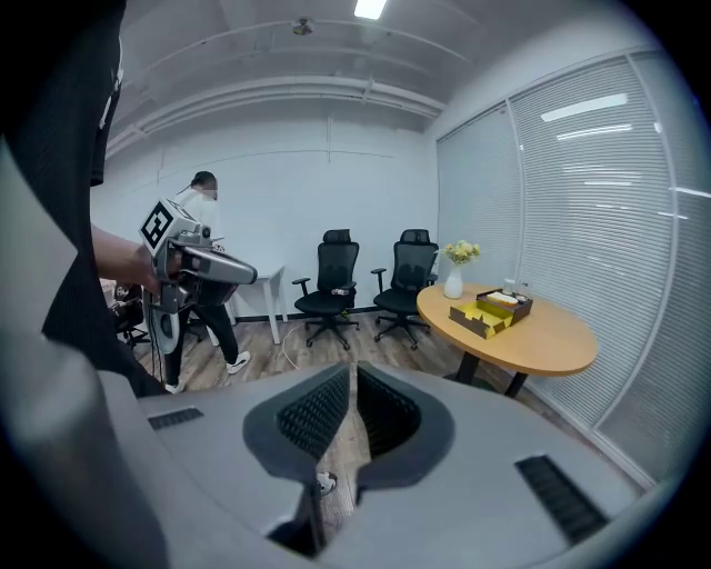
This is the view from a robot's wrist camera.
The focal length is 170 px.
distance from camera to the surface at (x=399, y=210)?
The range from the camera to the surface at (x=399, y=210) is 6.9ft.
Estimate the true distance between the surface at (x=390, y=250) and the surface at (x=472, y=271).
Between the surface at (x=390, y=250) and the surface at (x=472, y=271), the distance is 3.4ft.
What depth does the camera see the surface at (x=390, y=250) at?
Along the camera's viewing axis, the surface at (x=390, y=250) is 7.2ft out.
